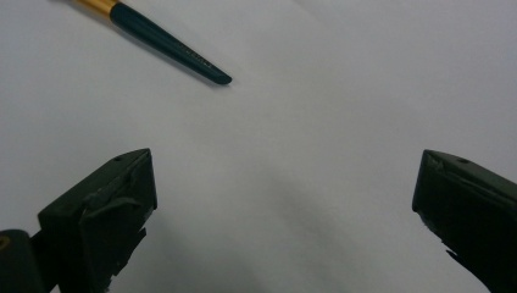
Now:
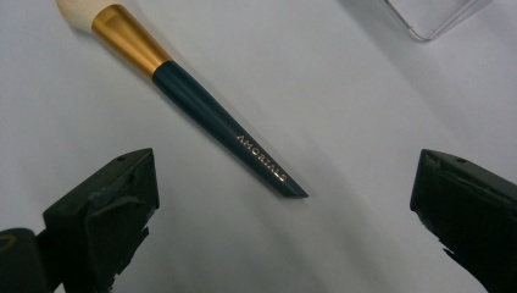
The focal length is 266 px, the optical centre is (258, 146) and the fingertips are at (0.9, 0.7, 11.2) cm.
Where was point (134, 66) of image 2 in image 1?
[93, 11]
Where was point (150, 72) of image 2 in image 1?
[106, 12]
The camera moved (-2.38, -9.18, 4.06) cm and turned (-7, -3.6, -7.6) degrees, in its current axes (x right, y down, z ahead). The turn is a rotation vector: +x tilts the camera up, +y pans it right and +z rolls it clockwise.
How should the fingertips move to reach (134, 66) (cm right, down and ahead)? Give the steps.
Same point in image 1: (93, 11)
Lens distortion: small
With the camera's turn undone = (93, 11) rotated by (7, 3.6, 7.6) degrees = (126, -48)
Parallax in y = -48 − 66 = -114 px
Pixels from centre = -48 − 146 = -194 px
Depth = (focal length × move down − pixels from centre × move ahead) ÷ parallax = (266 × (-9.18) − (-194) × 4.06) ÷ (-114) = (-2441.88 − (-787.64)) ÷ (-114) = -1654.24 ÷ (-114) = 14.5 cm
Right of the camera = (x − centre x) × depth ÷ focal length = (134 − 258) × 14.5 ÷ 266 = -6.8 cm
Down from the camera = (y − centre y) × depth ÷ focal length = (66 − 146) × 14.5 ÷ 266 = -4.4 cm
From the fingertips = (right, down, depth) − fingertips = (-6.8, -4.4, 14.5) − (0.9, 0.7, 11.2) = (-7.7, -5.1, 3.3) cm
Between the fingers? no
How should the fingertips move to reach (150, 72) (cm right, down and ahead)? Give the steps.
Same point in image 1: (106, 12)
Lens distortion: small
With the camera's turn undone = (106, 12) rotated by (7, 3.6, 7.6) degrees = (139, -46)
Parallax in y = -46 − 72 = -118 px
Pixels from centre = -46 − 146 = -192 px
Depth = (focal length × move down − pixels from centre × move ahead) ÷ parallax = (266 × (-9.18) − (-192) × 4.06) ÷ (-118) = (-2441.88 − (-779.52)) ÷ (-118) = -1662.36 ÷ (-118) = 14.1 cm
Right of the camera = (x − centre x) × depth ÷ focal length = (150 − 258) × 14.1 ÷ 266 = -5.7 cm
Down from the camera = (y − centre y) × depth ÷ focal length = (72 − 146) × 14.1 ÷ 266 = -3.9 cm
From the fingertips = (right, down, depth) − fingertips = (-5.7, -3.9, 14.1) − (0.9, 0.7, 11.2) = (-6.6, -4.6, 2.9) cm
Between the fingers? no
